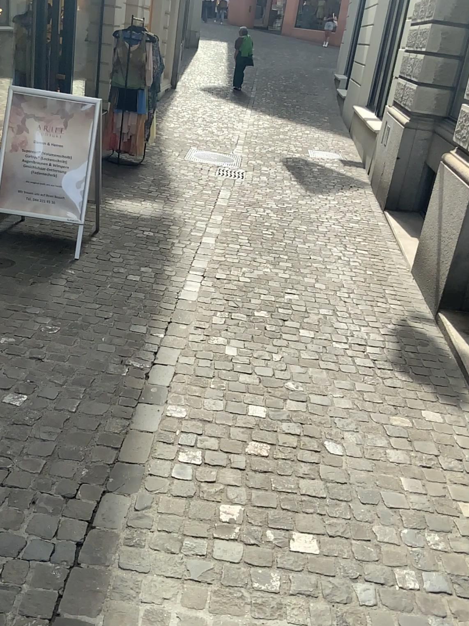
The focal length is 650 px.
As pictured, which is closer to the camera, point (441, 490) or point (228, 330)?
point (441, 490)

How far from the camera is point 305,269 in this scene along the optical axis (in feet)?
16.3

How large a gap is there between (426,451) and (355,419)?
0.34 metres

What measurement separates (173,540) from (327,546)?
531mm

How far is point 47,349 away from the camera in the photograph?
3.30m

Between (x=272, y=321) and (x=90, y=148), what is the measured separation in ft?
6.18

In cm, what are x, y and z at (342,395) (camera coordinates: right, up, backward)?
(54, -41, -333)

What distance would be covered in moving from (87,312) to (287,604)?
87.2 inches

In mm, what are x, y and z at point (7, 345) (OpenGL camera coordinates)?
(-1143, -166, -3258)

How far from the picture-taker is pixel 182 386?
3.21 meters

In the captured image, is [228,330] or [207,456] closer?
[207,456]

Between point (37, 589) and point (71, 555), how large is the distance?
162 mm

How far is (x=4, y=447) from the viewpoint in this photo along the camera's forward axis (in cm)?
251

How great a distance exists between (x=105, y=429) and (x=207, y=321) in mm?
1345

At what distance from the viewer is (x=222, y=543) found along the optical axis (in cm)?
225

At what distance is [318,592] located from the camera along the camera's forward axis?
2.11m

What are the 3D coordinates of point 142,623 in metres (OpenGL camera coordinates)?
(-0.26, -0.88, -1.89)

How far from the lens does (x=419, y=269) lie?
4.74 meters

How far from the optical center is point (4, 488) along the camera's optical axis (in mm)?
2307

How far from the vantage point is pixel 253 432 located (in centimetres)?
291
